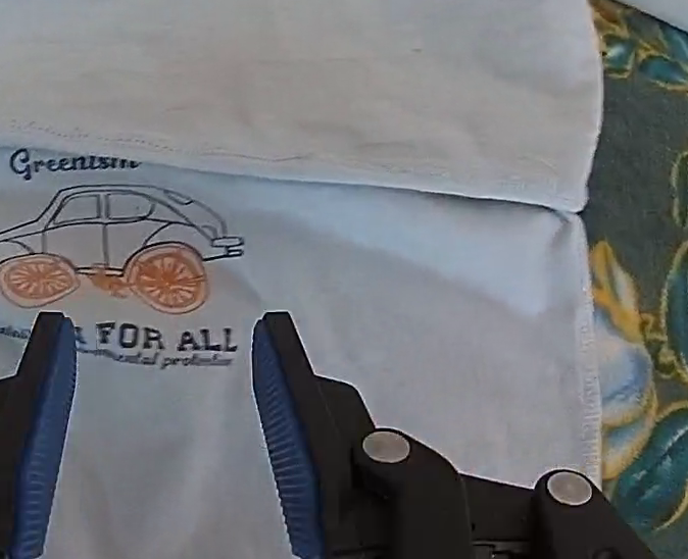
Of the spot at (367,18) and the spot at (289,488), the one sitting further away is the spot at (367,18).
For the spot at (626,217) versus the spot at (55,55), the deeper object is the spot at (626,217).
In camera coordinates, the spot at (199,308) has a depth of 7.9 in.
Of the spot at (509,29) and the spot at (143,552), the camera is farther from the spot at (509,29).
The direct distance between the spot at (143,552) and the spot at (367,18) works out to 8.2 in.
